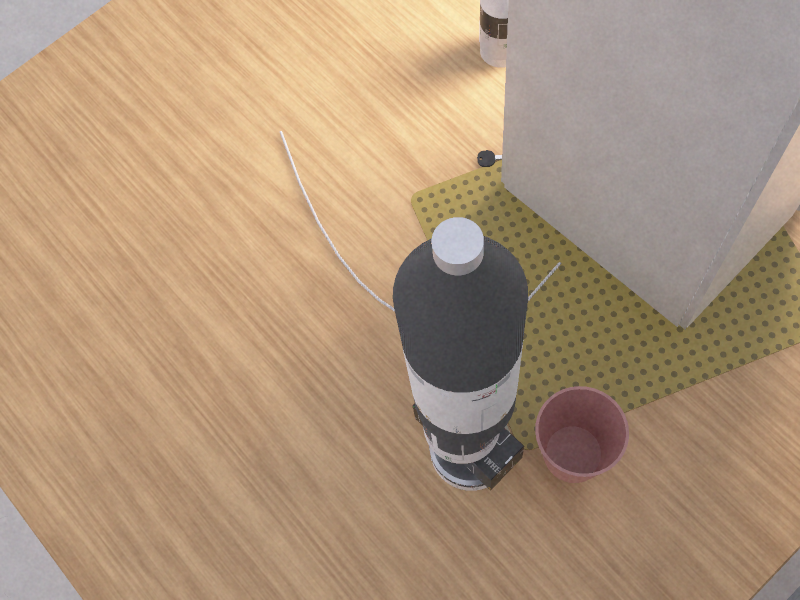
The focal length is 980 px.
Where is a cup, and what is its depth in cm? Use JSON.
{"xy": [581, 433], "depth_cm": 101.9}
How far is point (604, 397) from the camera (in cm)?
94.2
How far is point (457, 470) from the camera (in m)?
0.986
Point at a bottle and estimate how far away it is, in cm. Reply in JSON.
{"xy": [462, 331], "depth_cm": 60.2}
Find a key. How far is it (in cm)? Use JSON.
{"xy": [487, 158], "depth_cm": 115.3}
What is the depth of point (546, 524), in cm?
99.4
